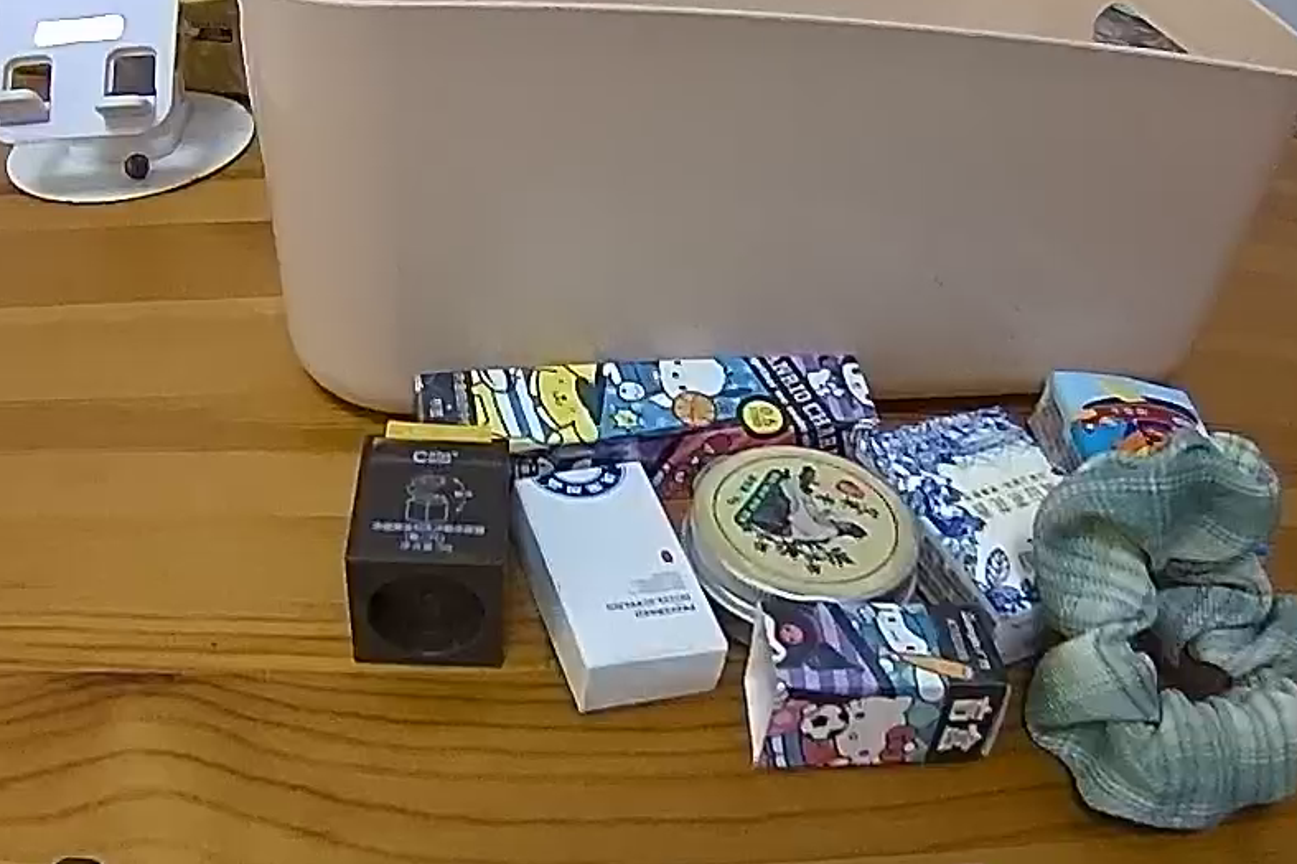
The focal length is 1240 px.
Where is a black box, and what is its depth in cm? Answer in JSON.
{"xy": [426, 577], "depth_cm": 24.3}
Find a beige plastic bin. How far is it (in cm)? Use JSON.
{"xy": [760, 132], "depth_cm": 25.0}
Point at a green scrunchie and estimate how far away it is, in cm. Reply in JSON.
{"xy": [1172, 635], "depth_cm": 25.0}
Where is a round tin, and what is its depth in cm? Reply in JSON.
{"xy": [801, 523], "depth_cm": 26.8}
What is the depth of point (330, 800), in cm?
23.9
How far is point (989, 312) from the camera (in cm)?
30.0
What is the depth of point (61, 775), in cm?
23.9
